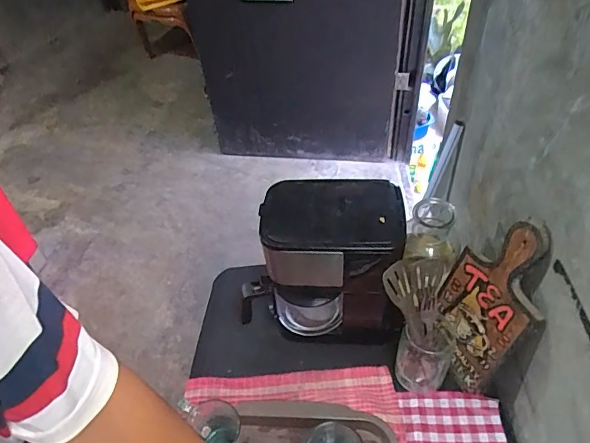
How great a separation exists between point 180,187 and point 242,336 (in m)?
1.499

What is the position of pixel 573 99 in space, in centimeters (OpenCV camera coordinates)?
(30.8, -13.4, 49.8)

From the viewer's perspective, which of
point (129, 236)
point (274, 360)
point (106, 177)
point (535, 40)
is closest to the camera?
point (535, 40)

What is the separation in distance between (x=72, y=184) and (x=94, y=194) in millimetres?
157

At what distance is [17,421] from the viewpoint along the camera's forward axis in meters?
0.309

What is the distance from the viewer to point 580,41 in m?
0.499

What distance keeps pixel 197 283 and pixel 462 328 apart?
1281 millimetres

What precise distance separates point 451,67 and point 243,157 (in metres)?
1.361

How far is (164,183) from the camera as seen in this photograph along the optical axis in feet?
7.183

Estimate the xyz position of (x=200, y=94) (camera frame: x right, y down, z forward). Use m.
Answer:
(-0.537, -0.720, 2.575)

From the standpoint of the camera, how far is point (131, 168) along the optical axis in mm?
2247

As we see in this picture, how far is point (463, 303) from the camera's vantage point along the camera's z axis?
2.206 ft

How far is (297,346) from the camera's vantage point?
76.1cm

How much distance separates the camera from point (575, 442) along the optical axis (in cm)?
51.2

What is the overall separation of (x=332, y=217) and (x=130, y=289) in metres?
1.402

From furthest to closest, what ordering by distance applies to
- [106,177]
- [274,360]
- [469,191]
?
1. [106,177]
2. [469,191]
3. [274,360]

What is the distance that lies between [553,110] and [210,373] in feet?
2.066

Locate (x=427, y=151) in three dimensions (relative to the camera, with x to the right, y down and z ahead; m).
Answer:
(0.741, -0.389, 2.521)

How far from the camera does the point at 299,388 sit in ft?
2.357

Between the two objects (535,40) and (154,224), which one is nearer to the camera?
(535,40)

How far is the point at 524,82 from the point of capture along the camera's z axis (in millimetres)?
637

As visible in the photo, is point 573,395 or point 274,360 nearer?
point 573,395
